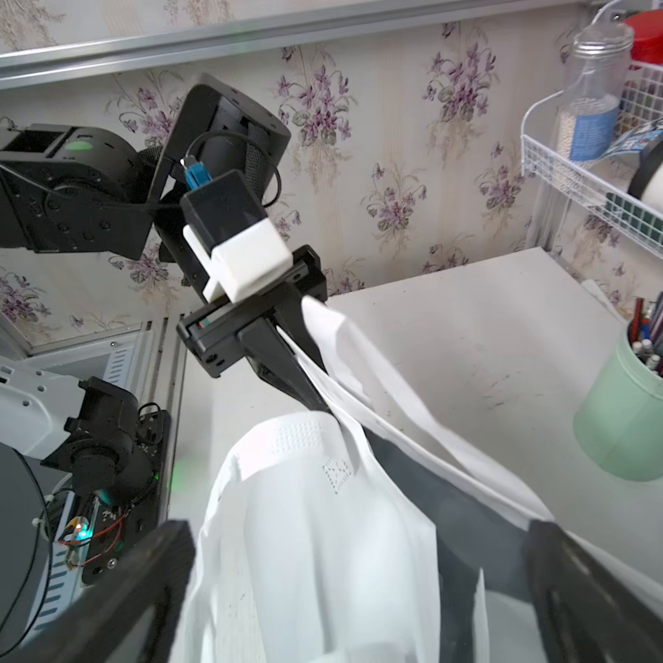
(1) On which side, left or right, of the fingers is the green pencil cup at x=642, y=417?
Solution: right
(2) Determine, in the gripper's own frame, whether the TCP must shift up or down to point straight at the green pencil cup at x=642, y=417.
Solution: down
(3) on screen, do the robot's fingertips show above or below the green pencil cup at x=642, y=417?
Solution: below
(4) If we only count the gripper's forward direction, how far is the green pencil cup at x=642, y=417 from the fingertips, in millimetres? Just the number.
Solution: 235
